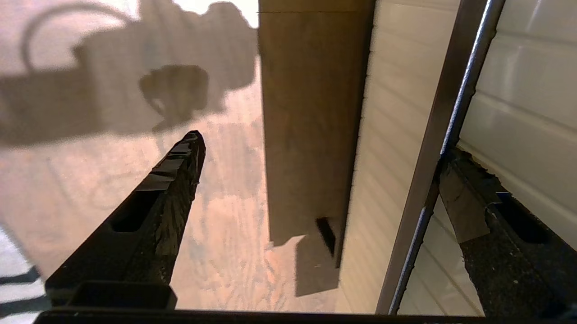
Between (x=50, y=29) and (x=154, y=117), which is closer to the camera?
(x=50, y=29)

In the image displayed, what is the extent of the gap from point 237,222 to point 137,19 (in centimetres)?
31.8

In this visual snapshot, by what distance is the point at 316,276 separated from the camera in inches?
24.36

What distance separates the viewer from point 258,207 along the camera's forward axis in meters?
0.480

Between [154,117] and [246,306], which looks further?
[246,306]

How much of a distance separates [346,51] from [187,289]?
494 millimetres

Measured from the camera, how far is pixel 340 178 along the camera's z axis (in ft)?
1.602

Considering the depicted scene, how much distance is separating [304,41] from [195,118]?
0.551ft

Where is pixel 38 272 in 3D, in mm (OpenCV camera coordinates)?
(-380, 164, 435)

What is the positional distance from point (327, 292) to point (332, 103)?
1.479 ft

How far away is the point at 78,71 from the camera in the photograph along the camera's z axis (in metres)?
0.315

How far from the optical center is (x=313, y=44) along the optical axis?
14.26 inches

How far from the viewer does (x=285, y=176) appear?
460 mm

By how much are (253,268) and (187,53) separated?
0.401 m

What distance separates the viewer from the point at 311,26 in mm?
350

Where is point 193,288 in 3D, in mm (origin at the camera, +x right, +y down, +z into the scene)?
(-182, 236, 546)

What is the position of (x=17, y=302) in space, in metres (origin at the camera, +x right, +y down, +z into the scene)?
(-0.425, 0.217, 0.453)

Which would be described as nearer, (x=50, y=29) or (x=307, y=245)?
(x=50, y=29)

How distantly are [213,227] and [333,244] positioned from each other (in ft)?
0.660

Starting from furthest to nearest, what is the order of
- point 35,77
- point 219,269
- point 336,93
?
point 219,269, point 336,93, point 35,77

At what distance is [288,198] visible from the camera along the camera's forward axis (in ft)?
1.595

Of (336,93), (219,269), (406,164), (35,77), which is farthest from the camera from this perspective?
(219,269)

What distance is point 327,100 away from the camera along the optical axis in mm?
407
